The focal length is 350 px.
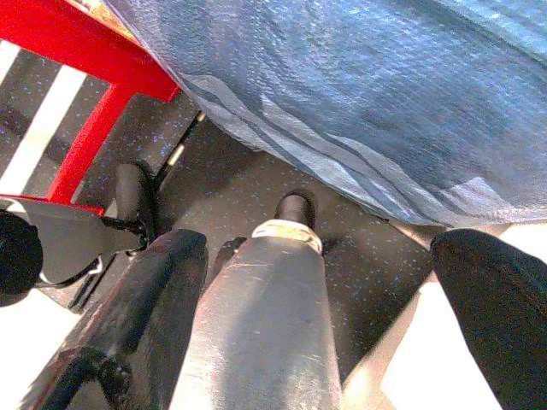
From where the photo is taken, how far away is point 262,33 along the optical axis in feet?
0.53

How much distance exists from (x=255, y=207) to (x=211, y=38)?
428mm

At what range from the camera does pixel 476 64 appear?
0.11 metres

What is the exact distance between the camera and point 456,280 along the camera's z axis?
0.09 m

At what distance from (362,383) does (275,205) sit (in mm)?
346

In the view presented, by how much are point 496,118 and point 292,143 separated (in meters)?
0.18

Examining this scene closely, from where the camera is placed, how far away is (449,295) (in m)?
0.10

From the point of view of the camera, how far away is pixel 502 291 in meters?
0.07

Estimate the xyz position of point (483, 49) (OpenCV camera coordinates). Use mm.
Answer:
(65, -47, 106)

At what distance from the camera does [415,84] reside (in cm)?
13.4

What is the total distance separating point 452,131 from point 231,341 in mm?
124

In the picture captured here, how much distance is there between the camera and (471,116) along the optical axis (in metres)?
0.13

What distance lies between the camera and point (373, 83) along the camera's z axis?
0.15 meters

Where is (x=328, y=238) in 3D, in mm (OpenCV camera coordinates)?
(97, 66, 605)

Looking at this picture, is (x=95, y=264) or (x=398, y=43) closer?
(x=398, y=43)

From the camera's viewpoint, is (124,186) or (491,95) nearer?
(491,95)

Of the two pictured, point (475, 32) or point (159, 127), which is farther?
point (159, 127)
